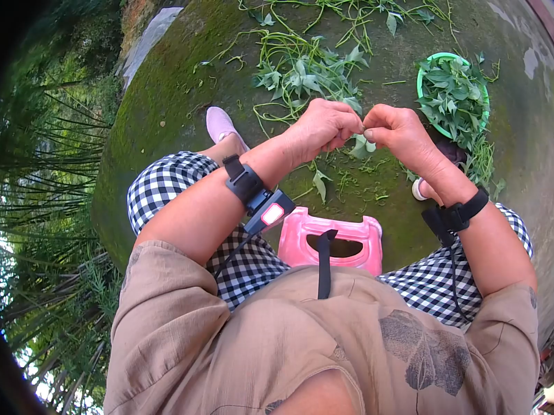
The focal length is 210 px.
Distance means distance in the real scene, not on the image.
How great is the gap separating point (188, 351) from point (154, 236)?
137mm

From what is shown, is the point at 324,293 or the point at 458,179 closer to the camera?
the point at 458,179

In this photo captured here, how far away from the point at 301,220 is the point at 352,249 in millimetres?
267

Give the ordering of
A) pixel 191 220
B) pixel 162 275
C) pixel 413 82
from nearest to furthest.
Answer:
pixel 162 275, pixel 191 220, pixel 413 82

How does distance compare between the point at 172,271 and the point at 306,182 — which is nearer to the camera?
the point at 172,271

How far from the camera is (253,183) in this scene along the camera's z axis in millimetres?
253

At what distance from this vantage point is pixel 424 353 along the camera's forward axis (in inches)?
5.30

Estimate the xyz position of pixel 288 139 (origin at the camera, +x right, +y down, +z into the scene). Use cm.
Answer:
(1.4, -8.6, 26.2)

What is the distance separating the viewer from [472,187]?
186 millimetres

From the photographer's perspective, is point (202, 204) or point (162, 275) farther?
point (202, 204)

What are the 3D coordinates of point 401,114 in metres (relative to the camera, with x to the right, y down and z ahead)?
(0.157, -0.123, 0.222)

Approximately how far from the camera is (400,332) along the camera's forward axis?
0.564 ft

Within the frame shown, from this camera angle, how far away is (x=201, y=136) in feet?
2.509

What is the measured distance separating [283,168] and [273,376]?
236 millimetres

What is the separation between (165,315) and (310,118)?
0.281 m

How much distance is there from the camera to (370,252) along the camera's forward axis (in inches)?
21.37

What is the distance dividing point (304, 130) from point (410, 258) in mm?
742

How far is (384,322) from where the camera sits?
0.633ft

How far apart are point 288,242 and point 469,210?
1.548 feet

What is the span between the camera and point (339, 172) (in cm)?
67.6

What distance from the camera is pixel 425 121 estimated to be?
53.5 cm

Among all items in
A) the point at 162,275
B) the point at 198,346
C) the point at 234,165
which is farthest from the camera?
the point at 234,165

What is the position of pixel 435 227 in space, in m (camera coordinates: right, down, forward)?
(0.241, 0.031, 0.260)
